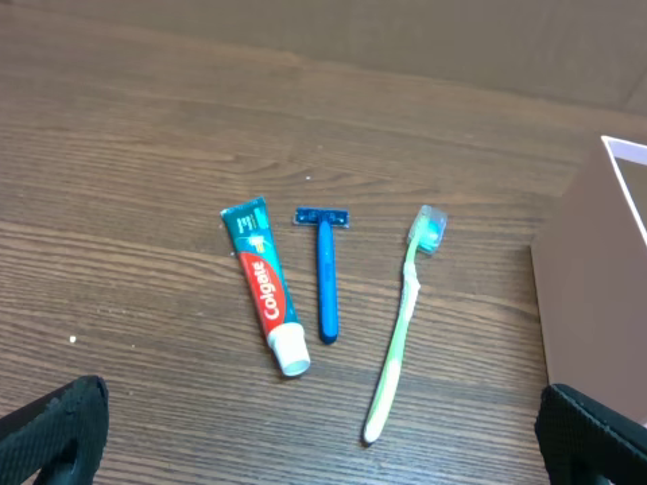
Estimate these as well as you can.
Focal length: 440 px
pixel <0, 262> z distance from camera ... 11 inches
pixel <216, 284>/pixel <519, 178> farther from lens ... pixel <519, 178>
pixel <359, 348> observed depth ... 10 inches
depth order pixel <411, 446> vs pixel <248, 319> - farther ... pixel <248, 319>
